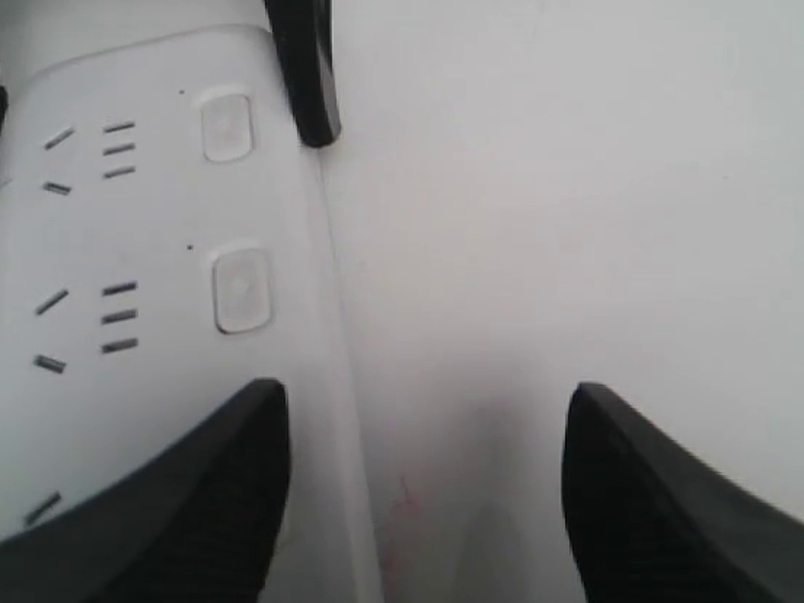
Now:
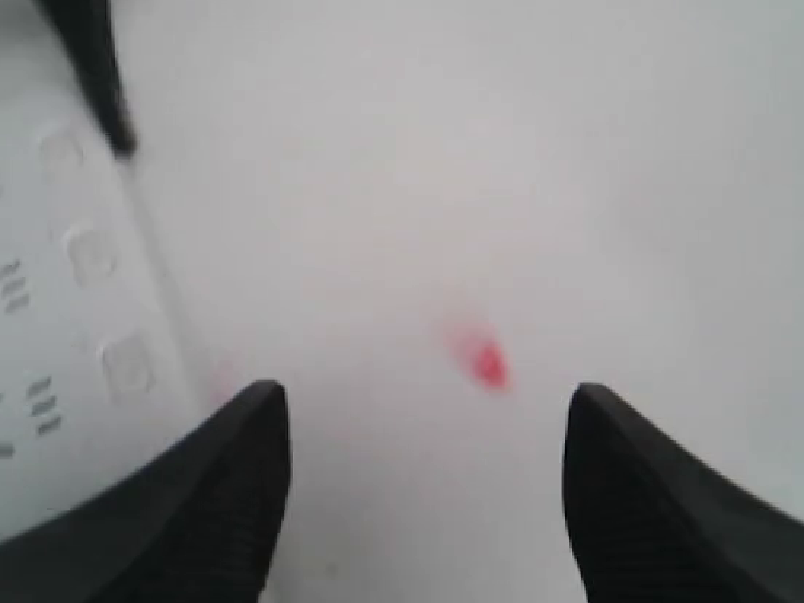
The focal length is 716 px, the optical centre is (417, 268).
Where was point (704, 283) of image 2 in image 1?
out of view
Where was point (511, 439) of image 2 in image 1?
out of view
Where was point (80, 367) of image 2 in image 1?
hidden
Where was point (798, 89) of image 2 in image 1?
out of view
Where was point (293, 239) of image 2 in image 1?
[544, 321]
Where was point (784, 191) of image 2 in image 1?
out of view
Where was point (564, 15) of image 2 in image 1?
out of view
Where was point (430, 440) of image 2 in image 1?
out of view
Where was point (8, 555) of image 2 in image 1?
on the gripper
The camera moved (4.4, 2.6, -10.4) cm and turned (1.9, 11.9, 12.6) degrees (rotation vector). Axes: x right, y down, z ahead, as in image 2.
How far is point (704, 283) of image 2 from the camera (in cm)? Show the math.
Same point in image 1: out of view, so can't triangulate
Depth ≈ 26.3 cm
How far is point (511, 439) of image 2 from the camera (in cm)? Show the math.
Same point in image 1: out of view, so can't triangulate
Depth ≈ 24.8 cm
